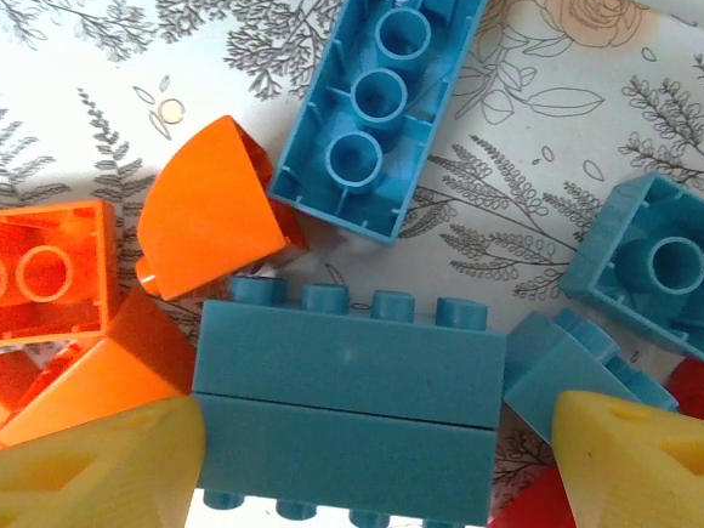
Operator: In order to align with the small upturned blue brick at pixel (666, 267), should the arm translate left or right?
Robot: Right, no doubt.
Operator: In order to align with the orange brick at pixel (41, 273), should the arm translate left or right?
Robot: Left, no doubt.
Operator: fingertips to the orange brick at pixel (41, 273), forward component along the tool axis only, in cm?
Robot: Close to 2.6 centimeters.
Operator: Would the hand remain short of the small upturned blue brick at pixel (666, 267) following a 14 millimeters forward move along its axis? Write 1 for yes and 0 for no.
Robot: 1
